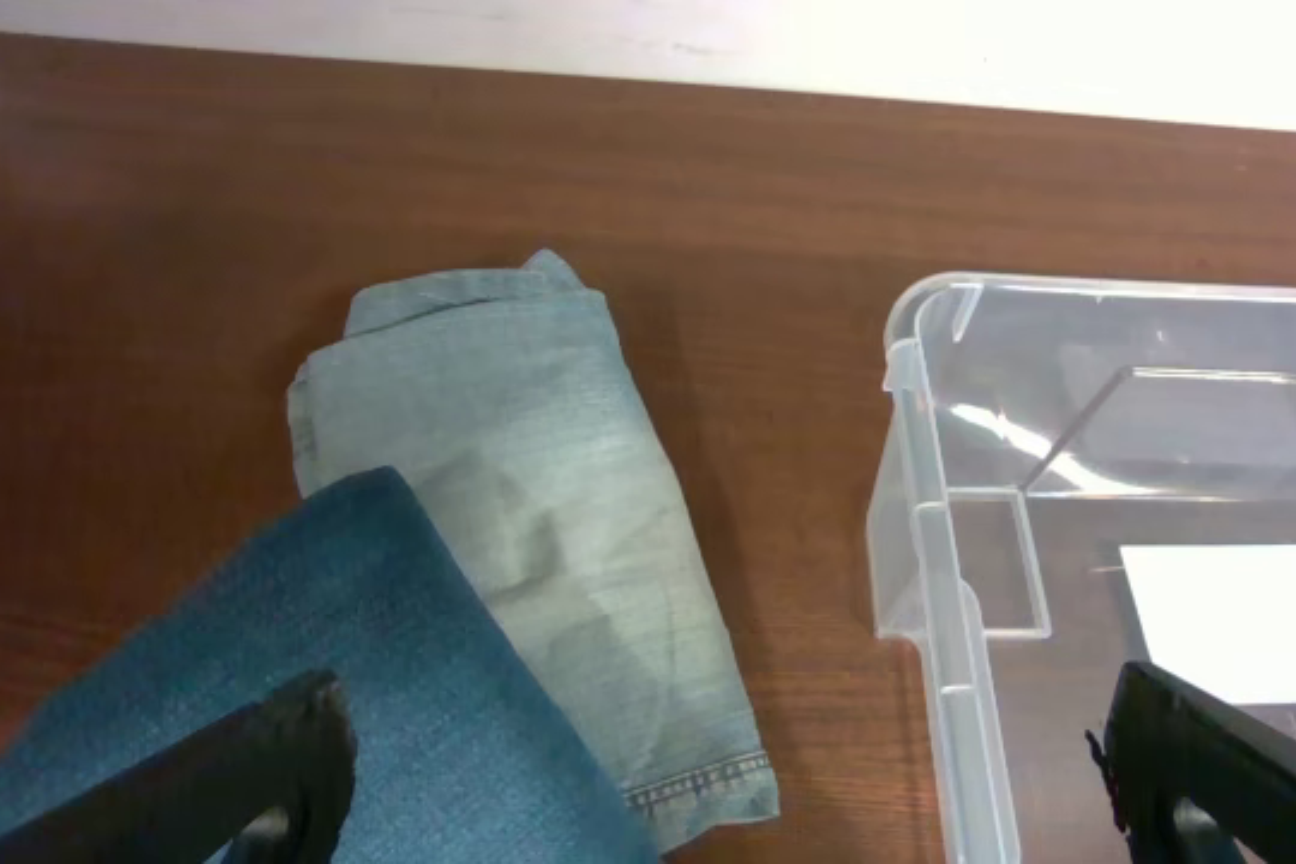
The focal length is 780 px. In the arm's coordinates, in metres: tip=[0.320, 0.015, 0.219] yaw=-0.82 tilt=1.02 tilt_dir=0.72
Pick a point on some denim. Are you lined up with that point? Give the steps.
Denim: pixel (342, 596)
Spot straight below the gripper: (701, 853)
Error right in the picture ≈ -0.112 m
Error up in the picture ≈ 0.061 m
Picture right, in the arm's axes = (cos(yaw), sin(yaw)) = (cos(-0.82), sin(-0.82)) = (0.682, -0.731)
Picture up, in the arm's axes = (-sin(yaw), cos(yaw)) = (0.731, 0.682)
Move = error right * picture right + error up * picture up = -0.112 * (0.682, -0.731) + 0.061 * (0.731, 0.682) = (-0.032, 0.123) m
Target = tip + move = (0.320, 0.015) + (-0.032, 0.123) = (0.288, 0.138) m
Length of the move = sqrt((-0.032)^2 + 0.123^2) = 0.127 m
Lined up (within 0.02 m)? 0.127 >= 0.02, so no
